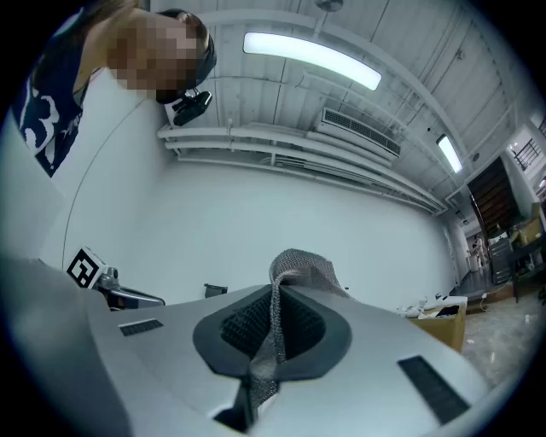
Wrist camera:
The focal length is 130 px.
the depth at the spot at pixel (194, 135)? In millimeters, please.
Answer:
1223mm.
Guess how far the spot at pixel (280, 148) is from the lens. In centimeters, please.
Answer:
148cm.
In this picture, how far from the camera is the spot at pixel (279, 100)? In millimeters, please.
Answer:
1231mm.
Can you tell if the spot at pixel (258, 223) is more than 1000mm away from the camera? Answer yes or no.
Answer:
Yes.
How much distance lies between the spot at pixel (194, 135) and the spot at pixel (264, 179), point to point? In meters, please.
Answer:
1.07m.
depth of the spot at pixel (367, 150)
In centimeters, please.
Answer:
149cm.
